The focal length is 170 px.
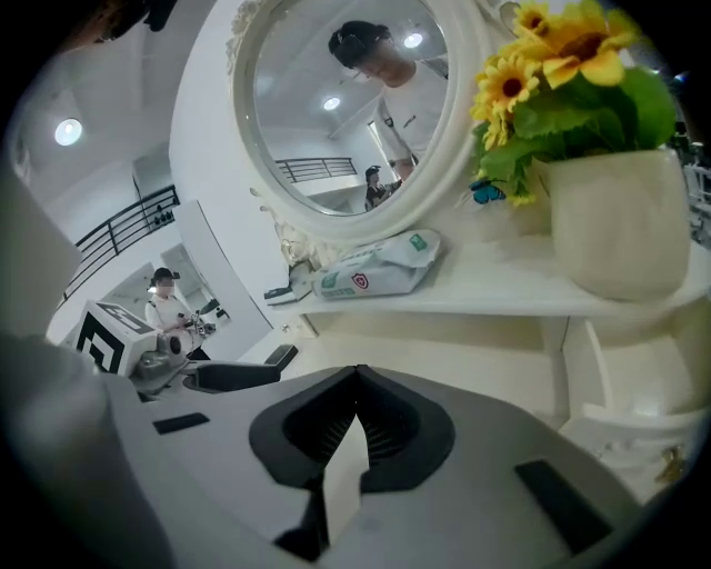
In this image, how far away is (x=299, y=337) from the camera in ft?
1.287

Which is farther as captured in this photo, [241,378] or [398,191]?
[398,191]

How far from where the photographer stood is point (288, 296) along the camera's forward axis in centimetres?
35.8

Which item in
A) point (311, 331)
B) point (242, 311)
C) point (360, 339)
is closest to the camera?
point (360, 339)

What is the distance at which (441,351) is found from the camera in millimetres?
187

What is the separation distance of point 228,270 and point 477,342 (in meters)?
1.686

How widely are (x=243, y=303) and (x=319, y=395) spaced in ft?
5.326

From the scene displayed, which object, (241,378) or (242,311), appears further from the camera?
(242,311)

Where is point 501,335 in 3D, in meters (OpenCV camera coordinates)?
(0.171, 0.059, 0.157)

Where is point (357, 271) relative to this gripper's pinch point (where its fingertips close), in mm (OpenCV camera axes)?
(8, -67, 69)

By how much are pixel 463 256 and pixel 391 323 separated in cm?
16.5

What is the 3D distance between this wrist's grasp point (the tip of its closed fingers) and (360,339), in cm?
19.1

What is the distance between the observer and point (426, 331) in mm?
231

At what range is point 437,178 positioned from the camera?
0.533 ft

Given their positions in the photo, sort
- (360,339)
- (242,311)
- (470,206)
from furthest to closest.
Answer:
(242,311) > (360,339) > (470,206)

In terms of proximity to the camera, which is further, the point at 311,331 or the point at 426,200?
the point at 311,331

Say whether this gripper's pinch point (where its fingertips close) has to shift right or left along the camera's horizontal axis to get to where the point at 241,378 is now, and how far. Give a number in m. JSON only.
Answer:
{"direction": "left", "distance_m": 0.114}

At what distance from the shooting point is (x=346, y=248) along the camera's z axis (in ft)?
1.067

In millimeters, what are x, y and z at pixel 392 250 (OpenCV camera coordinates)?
(36, -34, 163)

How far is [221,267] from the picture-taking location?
1.227m

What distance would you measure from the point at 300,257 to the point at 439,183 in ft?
1.110

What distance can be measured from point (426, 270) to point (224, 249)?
1492 mm

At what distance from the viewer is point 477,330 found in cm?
18.3

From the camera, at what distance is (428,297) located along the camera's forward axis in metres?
0.146

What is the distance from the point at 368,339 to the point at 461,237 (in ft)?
0.700

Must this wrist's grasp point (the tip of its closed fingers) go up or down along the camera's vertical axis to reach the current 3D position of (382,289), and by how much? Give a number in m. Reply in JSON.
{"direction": "up", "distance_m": 0.048}

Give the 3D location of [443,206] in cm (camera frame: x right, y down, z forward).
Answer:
(10.9, -9.8, 18.4)
